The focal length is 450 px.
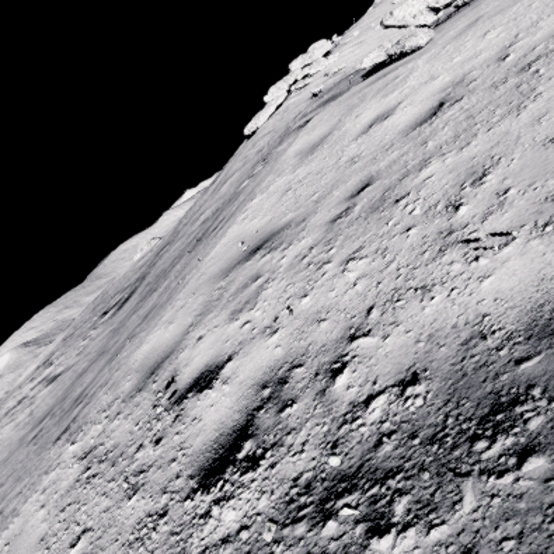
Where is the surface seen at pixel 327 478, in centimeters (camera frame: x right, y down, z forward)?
(23, 93, 194)

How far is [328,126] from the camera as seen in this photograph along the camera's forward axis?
284 inches

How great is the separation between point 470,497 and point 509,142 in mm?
2506

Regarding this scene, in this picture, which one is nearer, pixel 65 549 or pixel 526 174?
pixel 526 174

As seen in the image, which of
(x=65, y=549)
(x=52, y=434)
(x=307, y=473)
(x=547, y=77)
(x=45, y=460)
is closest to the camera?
(x=307, y=473)

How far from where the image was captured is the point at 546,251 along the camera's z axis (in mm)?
2111

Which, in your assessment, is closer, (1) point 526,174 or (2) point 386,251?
(1) point 526,174

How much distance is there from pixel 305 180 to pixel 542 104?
3.19 meters

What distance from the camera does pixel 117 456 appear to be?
3.63 m

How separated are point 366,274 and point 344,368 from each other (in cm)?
83

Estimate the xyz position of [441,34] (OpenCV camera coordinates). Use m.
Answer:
(2.65, -3.82, 7.79)

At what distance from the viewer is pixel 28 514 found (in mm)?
4027

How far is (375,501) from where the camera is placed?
63.8 inches

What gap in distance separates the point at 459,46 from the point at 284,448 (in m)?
5.76

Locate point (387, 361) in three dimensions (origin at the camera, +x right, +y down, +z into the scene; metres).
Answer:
(0.57, 0.44, 2.27)

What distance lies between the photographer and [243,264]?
5.04m

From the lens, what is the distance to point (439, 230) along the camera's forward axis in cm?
286

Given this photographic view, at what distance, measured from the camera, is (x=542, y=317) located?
184 cm

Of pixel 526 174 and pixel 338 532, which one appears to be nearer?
pixel 338 532

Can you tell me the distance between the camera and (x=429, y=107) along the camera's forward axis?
17.0ft

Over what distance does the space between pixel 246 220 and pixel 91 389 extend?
3.50m

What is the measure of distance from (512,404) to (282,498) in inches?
44.4

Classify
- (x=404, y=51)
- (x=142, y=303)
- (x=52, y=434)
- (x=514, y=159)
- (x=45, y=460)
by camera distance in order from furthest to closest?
1. (x=142, y=303)
2. (x=404, y=51)
3. (x=52, y=434)
4. (x=45, y=460)
5. (x=514, y=159)
